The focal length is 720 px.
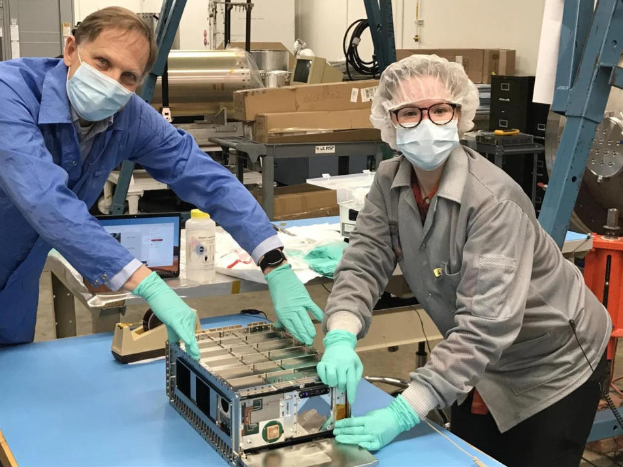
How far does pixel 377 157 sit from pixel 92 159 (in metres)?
3.36

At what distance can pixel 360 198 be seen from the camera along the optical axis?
90.9 inches

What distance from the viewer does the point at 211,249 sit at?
203 cm

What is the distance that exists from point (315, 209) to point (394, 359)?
4.81ft

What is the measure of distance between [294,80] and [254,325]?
4.27 metres

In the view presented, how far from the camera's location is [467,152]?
1.48m

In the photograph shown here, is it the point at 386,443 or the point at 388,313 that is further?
the point at 388,313

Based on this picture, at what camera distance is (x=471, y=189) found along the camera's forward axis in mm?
1360

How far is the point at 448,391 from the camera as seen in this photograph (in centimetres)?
127

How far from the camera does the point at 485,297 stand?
129 cm

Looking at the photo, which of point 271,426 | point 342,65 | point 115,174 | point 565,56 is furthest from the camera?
point 342,65

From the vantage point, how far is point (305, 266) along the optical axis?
213 cm

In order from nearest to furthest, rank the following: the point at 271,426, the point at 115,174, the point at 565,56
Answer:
the point at 271,426 < the point at 565,56 < the point at 115,174

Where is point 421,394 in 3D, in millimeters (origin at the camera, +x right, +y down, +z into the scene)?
(194, 285, 1279)

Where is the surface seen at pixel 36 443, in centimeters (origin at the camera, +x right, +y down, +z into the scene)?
(-48, 37, 127)

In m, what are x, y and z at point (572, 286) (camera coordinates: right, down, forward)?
(0.55, 0.11, 1.52)

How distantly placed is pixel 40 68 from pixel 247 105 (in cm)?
300

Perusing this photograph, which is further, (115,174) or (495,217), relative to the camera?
(115,174)

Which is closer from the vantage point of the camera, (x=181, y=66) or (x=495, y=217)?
(x=495, y=217)

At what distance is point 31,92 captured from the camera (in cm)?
150

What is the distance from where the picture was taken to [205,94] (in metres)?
4.94

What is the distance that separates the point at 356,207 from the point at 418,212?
86cm

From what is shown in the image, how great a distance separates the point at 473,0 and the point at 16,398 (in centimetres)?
514
